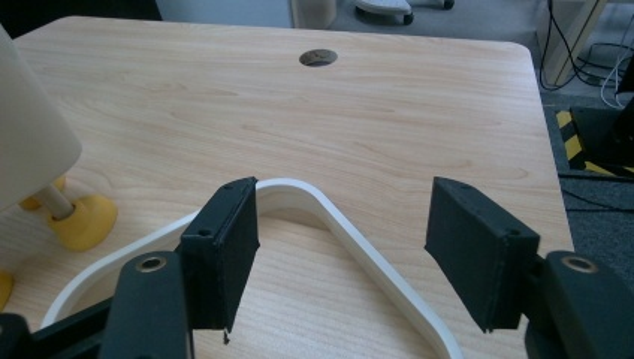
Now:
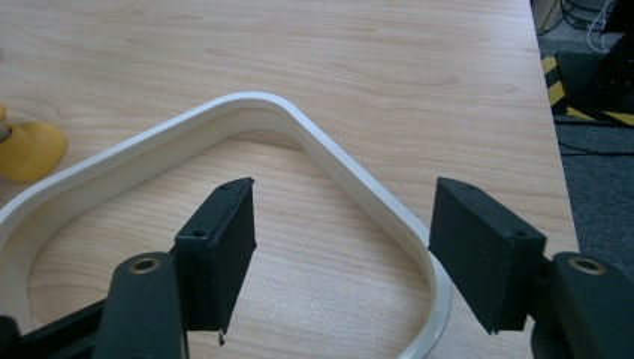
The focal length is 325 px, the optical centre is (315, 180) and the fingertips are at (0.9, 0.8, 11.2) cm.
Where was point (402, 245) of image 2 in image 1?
[422, 333]
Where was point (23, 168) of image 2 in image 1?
[80, 238]
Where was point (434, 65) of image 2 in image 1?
[449, 147]
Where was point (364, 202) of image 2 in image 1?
[382, 285]
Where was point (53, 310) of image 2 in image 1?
out of view
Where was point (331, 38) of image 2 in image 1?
[354, 117]
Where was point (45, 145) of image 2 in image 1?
[100, 216]
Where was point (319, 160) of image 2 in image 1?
[341, 241]
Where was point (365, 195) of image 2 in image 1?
[380, 276]
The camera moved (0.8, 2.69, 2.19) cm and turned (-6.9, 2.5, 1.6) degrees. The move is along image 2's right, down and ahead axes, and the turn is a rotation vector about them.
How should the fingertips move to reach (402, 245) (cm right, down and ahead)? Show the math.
In image 1: (422, 333)
Lens distortion: small
Without the rotation = (422, 333) rotated by (6.9, -2.5, -1.6) degrees = (405, 283)
Parallax in y = 283 − 245 = 38 px
Pixels from centre = 283 − 180 = 103 px
Depth = (focal length × move down − pixels from centre × move ahead) ÷ parallax = (325 × 2.69 − 103 × 2.19) ÷ 38 = (874.25 − 225.57) ÷ 38 = 648.68 ÷ 38 = 17.1 cm
Right of the camera = (x − centre x) × depth ÷ focal length = (402 − 315) × 17.1 ÷ 325 = 4.6 cm
Down from the camera = (y − centre y) × depth ÷ focal length = (245 − 180) × 17.1 ÷ 325 = 3.4 cm
Offset = (right, down, depth) − fingertips = (4.6, 3.4, 17.1) − (0.9, 0.8, 11.2) = (3.7, 2.6, 5.9) cm
If I closed now, would that point be between the fingertips? no
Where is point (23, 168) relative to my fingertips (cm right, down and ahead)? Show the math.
In image 1: (80, 238)
Lens distortion: small
Without the rotation = (80, 238) rotated by (6.9, -2.5, -1.6) degrees = (63, 206)
Parallax in x = 63 − 23 = 40 px
Pixels from centre = 63 − 315 = -252 px
Depth = (focal length × move right − pixels from centre × move ahead) ÷ parallax = (325 × 0.8 − (-252) × 2.19) ÷ 40 = (260 − (-551.88)) ÷ 40 = 811.88 ÷ 40 = 20.3 cm
Right of the camera ≈ -18.5 cm
Down from the camera ≈ -0.7 cm
Offset = (right, down, depth) − fingertips = (-18.5, -0.7, 20.3) − (0.9, 0.8, 11.2) = (-19.4, -1.5, 9.1) cm
If I closed now, would that point be between the fingertips? no
